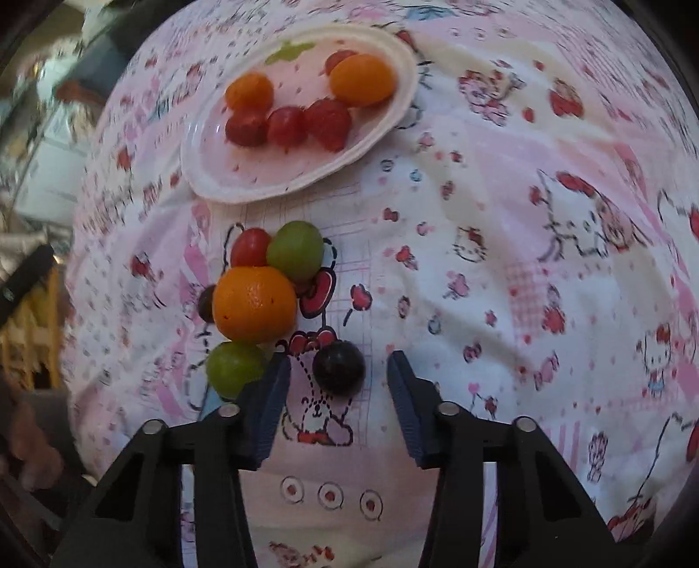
Camera distance of the surface at [474, 156]? Answer: It's 11.3 centimetres away.
Camera distance of the small red tomato @ [250, 247]? Answer: It's 14.7 centimetres away.
Camera distance of the green grape @ [295, 250]? Answer: It's 13.5 centimetres away.
Camera distance of the dark grape @ [338, 366]? Answer: It's 11.8 centimetres away.
Camera distance of the mandarin @ [254, 303]? Answer: It's 11.8 centimetres away.
Camera distance of the surface at [355, 155]? Answer: It's 13.0 centimetres away.
How much farther from the viewer is the surface at [156, 296] than the surface at [271, 350]? Answer: My estimate is 4.4 centimetres.
